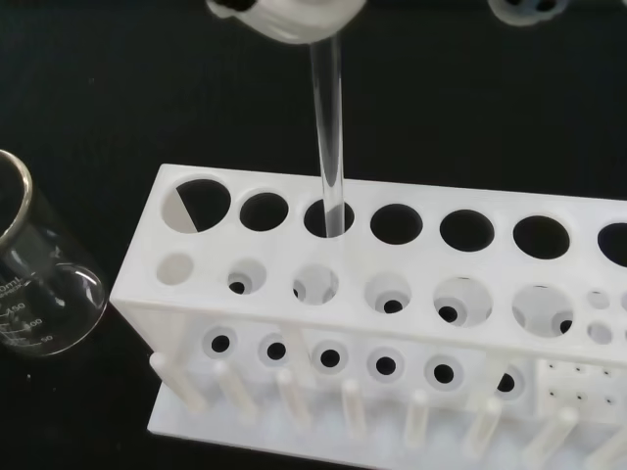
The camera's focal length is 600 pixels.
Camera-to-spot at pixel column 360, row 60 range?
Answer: 43.0cm.
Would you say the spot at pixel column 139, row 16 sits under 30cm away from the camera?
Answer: No.
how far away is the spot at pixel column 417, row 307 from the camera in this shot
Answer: 22.5cm.
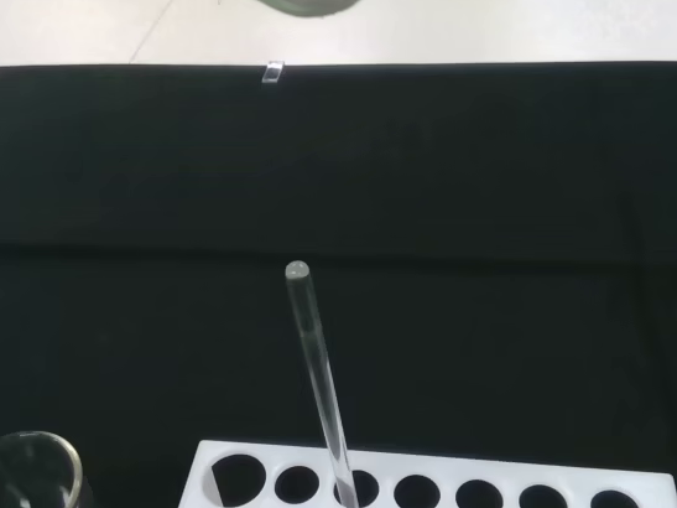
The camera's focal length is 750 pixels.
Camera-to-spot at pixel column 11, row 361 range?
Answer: 54.6cm.
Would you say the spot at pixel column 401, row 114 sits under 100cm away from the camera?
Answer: Yes.
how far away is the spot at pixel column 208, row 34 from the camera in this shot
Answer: 243.6cm.
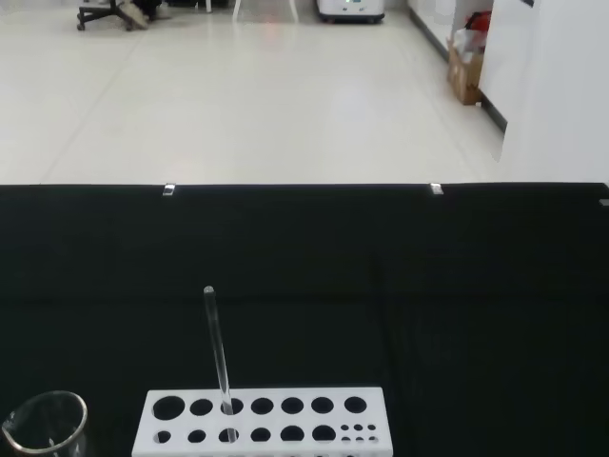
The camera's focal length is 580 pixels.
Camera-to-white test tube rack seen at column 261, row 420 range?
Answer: 53.6cm.
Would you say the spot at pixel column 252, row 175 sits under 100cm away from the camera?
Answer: No.
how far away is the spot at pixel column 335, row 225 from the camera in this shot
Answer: 98.2cm.
